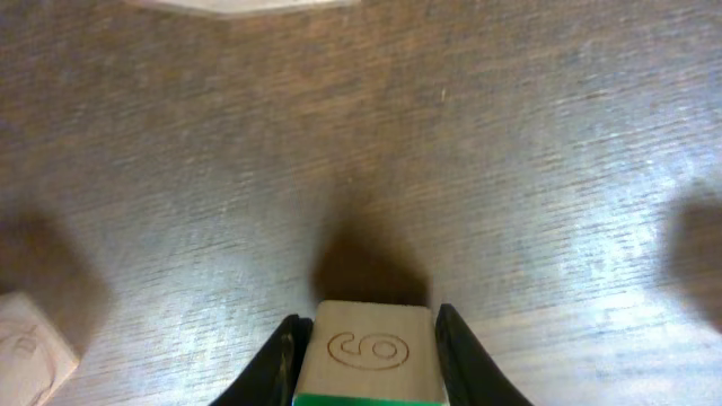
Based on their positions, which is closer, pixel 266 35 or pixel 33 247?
pixel 266 35

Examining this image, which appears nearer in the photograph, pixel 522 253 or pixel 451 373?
pixel 451 373

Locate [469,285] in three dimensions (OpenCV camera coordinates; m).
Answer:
(0.030, 0.023, 0.101)

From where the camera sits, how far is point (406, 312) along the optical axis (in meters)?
0.091

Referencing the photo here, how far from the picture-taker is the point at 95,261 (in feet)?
0.343

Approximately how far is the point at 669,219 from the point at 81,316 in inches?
6.64

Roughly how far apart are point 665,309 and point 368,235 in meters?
0.086

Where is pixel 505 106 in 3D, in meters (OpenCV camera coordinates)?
(0.032, -0.022, 0.082)

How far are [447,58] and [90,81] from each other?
82mm

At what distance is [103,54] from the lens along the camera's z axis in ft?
0.269

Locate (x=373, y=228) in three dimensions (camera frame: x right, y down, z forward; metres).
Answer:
(0.003, 0.006, 0.096)

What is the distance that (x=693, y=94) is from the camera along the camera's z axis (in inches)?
3.14

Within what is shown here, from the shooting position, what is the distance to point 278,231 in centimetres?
9.8

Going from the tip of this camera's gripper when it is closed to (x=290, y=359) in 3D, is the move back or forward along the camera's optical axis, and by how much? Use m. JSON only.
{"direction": "back", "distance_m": 0.019}

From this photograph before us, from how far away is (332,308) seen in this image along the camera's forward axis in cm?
9.3

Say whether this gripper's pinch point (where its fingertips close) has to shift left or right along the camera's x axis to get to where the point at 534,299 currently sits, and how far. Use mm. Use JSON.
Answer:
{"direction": "right", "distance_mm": 49}

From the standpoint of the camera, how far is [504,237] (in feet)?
0.312

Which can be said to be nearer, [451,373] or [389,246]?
[451,373]

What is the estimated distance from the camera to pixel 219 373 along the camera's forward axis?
11.9 centimetres

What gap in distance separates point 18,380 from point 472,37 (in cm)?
15.0

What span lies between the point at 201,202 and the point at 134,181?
0.018 m

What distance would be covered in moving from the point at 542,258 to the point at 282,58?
0.082 metres

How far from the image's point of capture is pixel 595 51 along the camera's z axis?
0.253 feet

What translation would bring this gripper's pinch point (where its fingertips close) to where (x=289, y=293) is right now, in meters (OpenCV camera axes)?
(-0.020, -0.008, 0.010)

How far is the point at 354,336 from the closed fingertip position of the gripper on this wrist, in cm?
1.2
